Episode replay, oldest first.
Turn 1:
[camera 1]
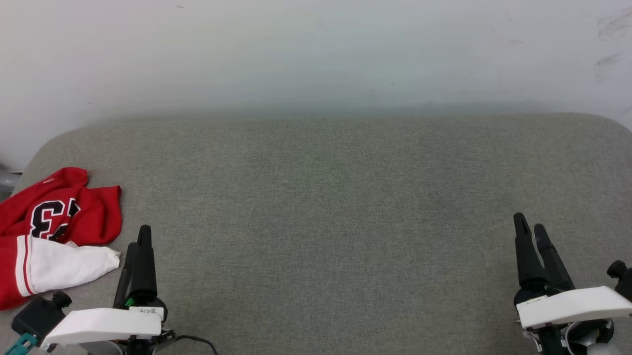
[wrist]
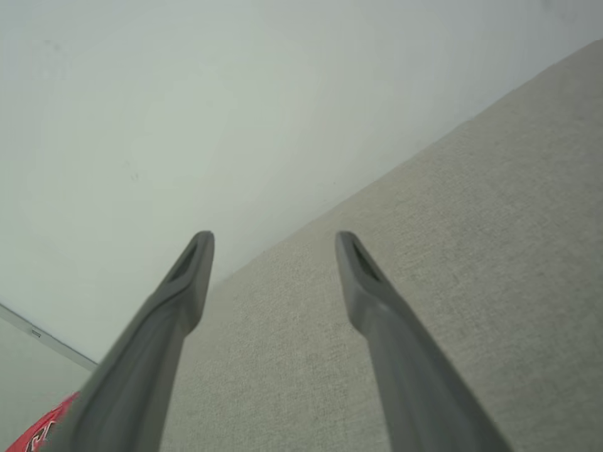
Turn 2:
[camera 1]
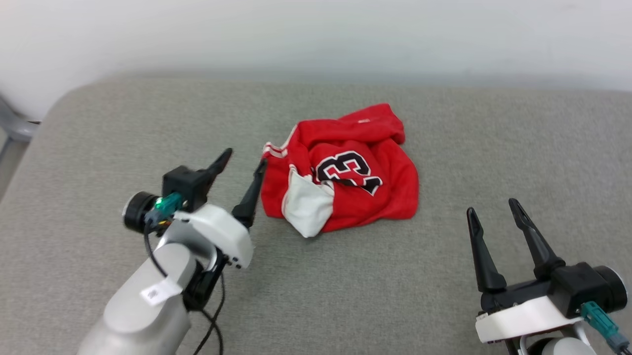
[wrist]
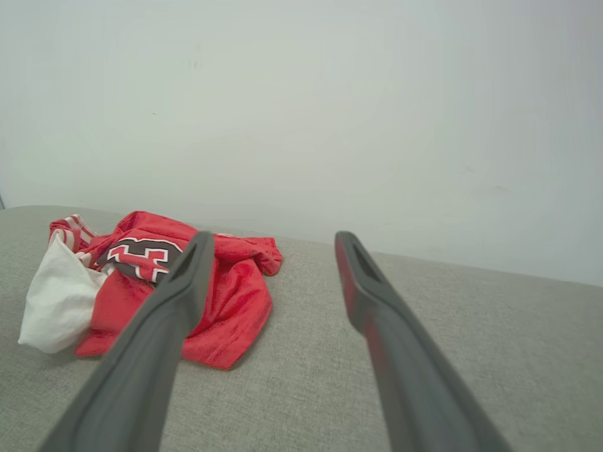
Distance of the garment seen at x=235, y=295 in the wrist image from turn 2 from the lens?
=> 29.6 cm.
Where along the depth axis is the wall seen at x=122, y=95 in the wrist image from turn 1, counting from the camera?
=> 53.7 cm.
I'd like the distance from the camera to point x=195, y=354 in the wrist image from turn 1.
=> 40.1 cm.
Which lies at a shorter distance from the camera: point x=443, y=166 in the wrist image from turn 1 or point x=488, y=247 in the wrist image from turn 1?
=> Point x=488, y=247 in the wrist image from turn 1.
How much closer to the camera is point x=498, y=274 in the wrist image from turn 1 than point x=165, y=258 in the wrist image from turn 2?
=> 4.1 cm.
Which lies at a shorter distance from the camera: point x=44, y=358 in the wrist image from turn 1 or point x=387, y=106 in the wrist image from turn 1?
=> Point x=387, y=106 in the wrist image from turn 1.
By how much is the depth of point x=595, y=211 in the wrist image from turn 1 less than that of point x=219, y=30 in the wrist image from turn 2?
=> 30.3 cm.
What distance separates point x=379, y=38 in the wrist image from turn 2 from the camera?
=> 47.6 cm.
